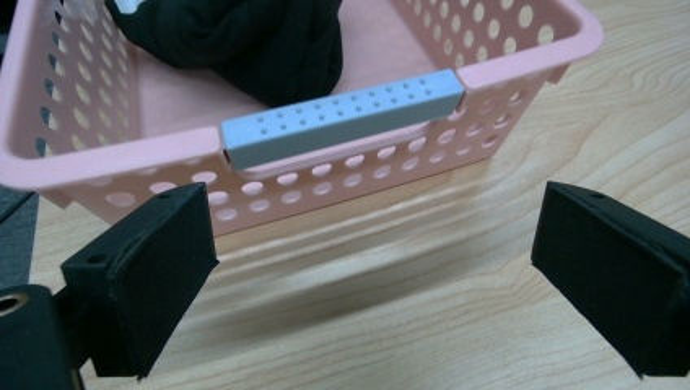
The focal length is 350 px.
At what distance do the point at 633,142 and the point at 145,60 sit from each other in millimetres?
318

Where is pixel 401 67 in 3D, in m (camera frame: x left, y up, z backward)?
(-0.038, 0.088, -0.241)

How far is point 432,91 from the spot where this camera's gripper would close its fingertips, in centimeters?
4.5

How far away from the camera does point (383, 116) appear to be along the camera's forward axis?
11.3 centimetres

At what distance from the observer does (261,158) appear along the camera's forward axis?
0.366 ft

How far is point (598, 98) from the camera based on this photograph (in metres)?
0.231

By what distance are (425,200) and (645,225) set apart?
12.1 cm

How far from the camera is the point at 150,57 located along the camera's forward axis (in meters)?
0.242

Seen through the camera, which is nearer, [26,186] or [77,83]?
[26,186]

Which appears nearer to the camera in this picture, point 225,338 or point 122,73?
point 225,338

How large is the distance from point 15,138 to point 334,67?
15.0 cm

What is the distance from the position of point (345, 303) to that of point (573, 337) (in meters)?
0.102

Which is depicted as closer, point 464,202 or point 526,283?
point 526,283

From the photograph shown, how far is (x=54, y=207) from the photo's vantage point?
0.185 meters

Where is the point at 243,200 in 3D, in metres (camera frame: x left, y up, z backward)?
(0.044, -0.002, -0.154)

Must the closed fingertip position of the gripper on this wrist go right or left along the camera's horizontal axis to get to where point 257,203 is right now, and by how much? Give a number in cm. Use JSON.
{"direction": "left", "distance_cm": 4.9}

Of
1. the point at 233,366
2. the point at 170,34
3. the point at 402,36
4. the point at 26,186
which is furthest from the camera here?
the point at 402,36

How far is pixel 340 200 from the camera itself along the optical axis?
0.608ft

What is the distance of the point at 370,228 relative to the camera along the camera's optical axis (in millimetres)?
181

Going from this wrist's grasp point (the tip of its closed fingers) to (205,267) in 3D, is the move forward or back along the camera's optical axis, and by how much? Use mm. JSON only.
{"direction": "back", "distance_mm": 23}

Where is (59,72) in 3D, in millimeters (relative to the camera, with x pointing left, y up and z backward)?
(118, 51, -144)

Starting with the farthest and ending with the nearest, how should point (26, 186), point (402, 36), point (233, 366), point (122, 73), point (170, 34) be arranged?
point (402, 36), point (122, 73), point (170, 34), point (233, 366), point (26, 186)

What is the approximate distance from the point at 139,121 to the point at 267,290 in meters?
0.133

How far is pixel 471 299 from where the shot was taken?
0.163 m

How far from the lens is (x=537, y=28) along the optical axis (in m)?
0.155

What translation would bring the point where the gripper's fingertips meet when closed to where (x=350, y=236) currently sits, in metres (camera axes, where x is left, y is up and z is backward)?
(0.007, -0.013, -0.065)

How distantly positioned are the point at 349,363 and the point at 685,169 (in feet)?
0.715
